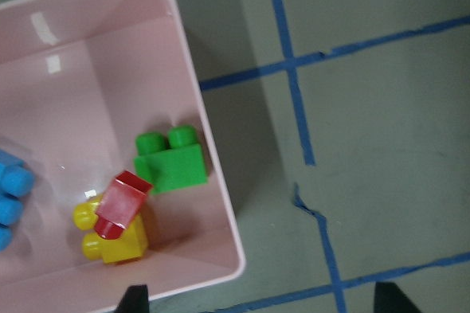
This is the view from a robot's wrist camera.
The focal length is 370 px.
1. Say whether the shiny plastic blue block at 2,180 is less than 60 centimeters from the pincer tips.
Yes
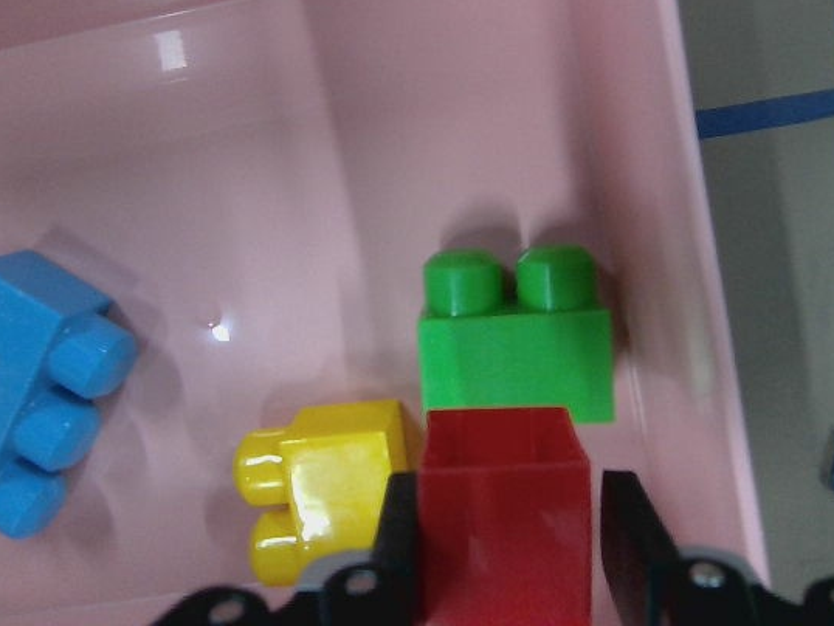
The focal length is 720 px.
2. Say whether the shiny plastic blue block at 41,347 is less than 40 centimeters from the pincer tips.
Yes
